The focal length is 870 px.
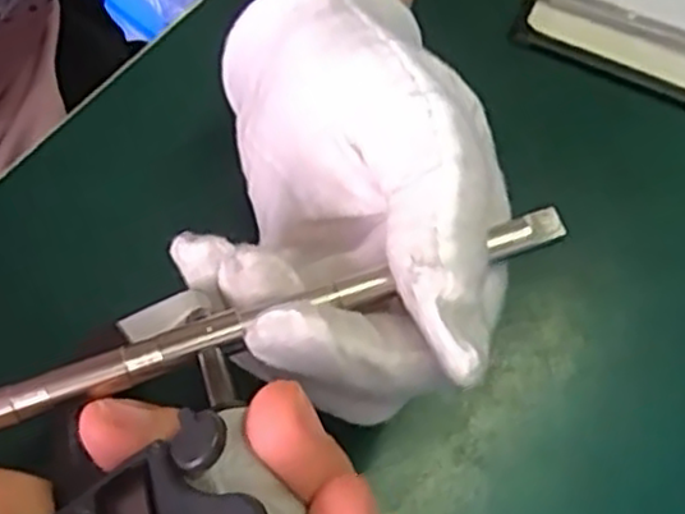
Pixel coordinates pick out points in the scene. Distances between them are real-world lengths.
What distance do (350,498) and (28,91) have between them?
297 millimetres

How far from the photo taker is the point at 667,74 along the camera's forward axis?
1.061 feet

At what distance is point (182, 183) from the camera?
11.20 inches

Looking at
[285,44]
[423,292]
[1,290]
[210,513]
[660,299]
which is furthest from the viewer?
[660,299]

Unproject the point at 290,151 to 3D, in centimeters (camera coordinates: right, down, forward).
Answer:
(-1.4, -2.7, 22.7)

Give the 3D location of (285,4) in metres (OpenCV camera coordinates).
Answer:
(-0.016, -0.064, 0.231)

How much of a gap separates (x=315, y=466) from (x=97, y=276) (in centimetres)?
13.7

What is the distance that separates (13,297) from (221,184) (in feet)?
0.252

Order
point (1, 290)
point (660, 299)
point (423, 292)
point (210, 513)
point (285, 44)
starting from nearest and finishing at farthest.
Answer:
point (210, 513) < point (423, 292) < point (285, 44) < point (1, 290) < point (660, 299)

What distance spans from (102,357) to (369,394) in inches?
2.39

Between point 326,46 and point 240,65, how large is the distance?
0.038 metres

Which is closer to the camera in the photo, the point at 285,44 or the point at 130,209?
the point at 285,44

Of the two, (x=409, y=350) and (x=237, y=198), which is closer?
(x=409, y=350)

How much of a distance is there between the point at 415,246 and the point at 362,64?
0.158 feet

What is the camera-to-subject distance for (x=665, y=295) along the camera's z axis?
0.312m

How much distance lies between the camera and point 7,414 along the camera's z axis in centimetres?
18.7

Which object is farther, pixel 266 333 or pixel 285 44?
pixel 285 44

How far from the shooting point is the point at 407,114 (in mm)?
197

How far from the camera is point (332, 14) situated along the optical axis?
220 millimetres

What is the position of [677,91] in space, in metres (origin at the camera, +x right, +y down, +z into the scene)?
(0.109, -0.054, 0.320)

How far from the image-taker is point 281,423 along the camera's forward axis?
6.45 inches

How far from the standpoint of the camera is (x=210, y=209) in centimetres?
28.2

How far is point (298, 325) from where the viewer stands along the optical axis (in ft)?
0.600
